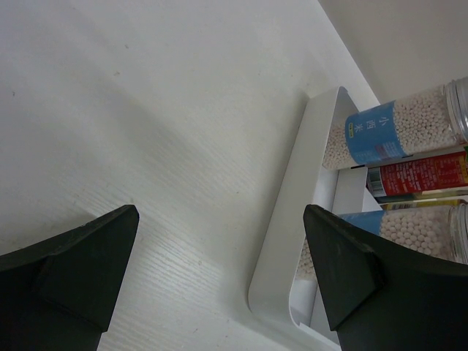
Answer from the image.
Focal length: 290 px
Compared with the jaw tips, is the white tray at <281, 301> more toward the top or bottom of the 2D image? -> bottom
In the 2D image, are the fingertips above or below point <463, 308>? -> above
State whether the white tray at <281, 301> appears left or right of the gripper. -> right
